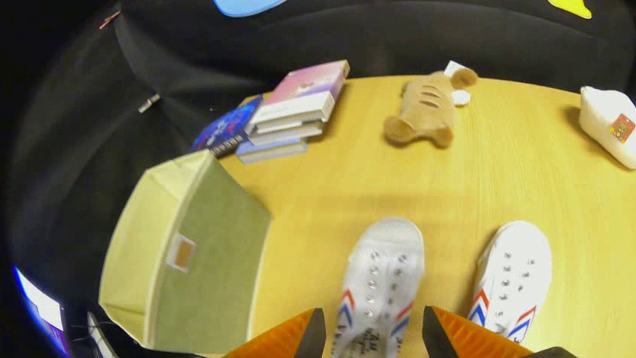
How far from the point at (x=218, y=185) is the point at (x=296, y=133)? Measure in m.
~0.224 metres
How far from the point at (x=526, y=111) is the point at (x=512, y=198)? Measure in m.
~0.272 metres
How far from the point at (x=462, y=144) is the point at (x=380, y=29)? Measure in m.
~0.468 metres
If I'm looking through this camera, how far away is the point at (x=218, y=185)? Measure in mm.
~319 millimetres
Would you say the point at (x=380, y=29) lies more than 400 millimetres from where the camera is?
yes
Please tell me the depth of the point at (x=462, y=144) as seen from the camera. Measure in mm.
~370 millimetres
